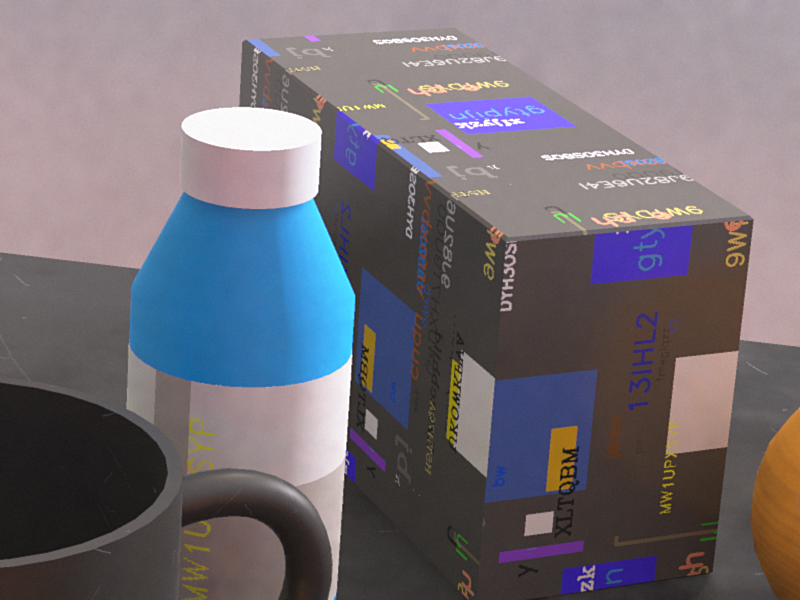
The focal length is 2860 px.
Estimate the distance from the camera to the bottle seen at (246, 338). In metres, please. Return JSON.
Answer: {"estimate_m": 0.604}
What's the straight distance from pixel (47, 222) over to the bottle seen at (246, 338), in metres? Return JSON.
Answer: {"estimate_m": 0.465}
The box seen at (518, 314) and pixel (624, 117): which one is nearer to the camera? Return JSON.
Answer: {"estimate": "box seen at (518, 314)"}
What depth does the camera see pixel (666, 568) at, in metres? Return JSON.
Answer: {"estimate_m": 0.699}
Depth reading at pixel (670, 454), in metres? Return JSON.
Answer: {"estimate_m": 0.687}
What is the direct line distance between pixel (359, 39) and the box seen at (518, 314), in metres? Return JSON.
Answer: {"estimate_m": 0.162}
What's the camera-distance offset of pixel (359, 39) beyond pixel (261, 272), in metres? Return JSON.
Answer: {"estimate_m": 0.187}
